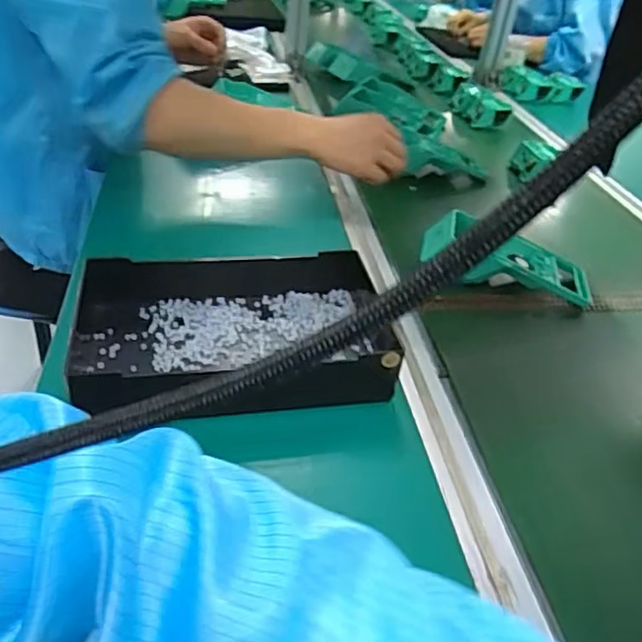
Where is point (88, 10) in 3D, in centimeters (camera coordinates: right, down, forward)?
(-26.2, -35.0, 68.4)

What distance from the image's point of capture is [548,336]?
62.3 centimetres

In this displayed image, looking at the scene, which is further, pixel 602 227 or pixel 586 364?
pixel 602 227

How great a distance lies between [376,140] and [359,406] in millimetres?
414

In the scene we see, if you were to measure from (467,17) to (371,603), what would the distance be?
74.02 inches

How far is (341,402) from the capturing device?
509 mm

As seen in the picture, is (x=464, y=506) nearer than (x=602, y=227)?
Yes

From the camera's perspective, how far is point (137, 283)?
0.575 metres

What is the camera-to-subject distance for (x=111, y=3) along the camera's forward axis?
0.690 m

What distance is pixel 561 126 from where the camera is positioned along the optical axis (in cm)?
138.3

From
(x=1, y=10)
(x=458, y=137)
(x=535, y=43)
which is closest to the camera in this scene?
(x=1, y=10)

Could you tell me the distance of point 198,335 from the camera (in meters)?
0.553

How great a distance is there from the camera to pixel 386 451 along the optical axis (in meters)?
0.475

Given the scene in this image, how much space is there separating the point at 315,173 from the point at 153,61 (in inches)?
9.42

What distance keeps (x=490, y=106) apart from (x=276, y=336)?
0.841 meters

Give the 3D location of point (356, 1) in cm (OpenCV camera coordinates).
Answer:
(12.3, -111.4, 211.7)

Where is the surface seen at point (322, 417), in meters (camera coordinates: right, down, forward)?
(0.001, 0.078, 0.495)

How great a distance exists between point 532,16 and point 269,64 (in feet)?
2.647

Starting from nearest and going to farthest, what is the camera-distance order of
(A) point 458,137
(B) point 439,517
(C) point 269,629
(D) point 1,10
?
(C) point 269,629, (B) point 439,517, (D) point 1,10, (A) point 458,137

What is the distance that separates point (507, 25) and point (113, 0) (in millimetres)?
933

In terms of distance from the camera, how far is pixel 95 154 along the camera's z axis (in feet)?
2.870

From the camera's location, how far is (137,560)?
0.246 meters

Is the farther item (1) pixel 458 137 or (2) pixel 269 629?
(1) pixel 458 137
